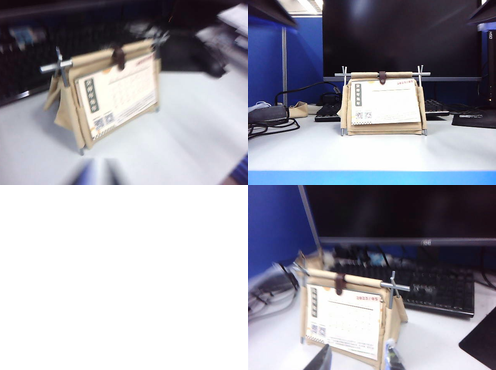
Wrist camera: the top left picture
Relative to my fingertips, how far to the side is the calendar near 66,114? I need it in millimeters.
Left 74 mm.
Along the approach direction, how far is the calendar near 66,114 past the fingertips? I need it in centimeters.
17.5 cm.
